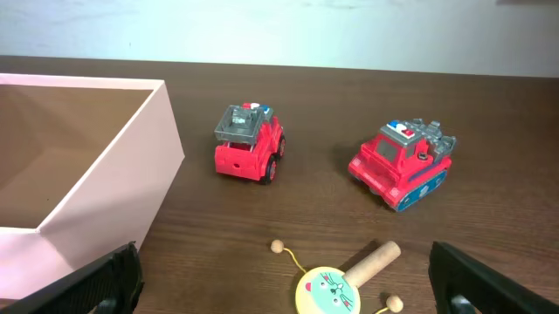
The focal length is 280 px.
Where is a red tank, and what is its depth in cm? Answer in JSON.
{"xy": [403, 164], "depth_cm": 26.5}
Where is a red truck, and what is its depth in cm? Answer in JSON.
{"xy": [251, 143], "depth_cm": 27.5}
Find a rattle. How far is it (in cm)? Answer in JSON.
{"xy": [336, 286], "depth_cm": 22.2}
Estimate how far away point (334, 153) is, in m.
0.367
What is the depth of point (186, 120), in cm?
42.0
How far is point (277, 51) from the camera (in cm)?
57.3
